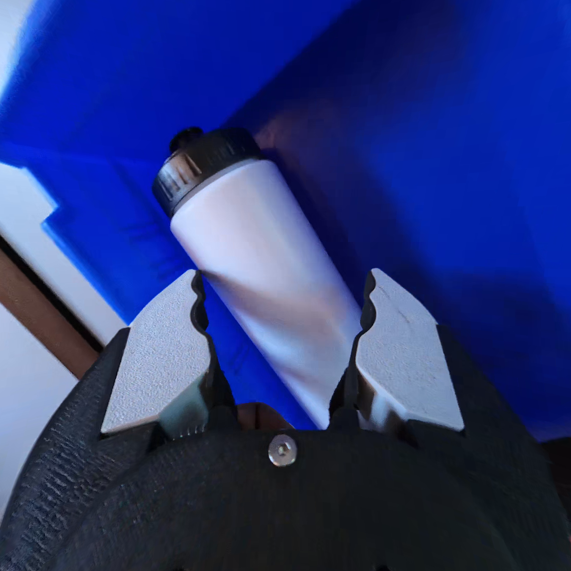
viewer distance to the point at (471,294): 17.0 cm
the point at (16,260) observed depth: 24.7 cm
the point at (214,1) camera distance: 9.2 cm
the point at (16,260) distance from the point at (225,321): 26.1 cm
the point at (547,61) depth (from camera): 12.0 cm
the point at (425,56) vs the point at (135,333) farther: The point at (425,56)
the point at (135,333) ↔ the point at (547,61) distance: 22.7 cm
the point at (425,56) / the point at (214,1) distance: 11.0 cm
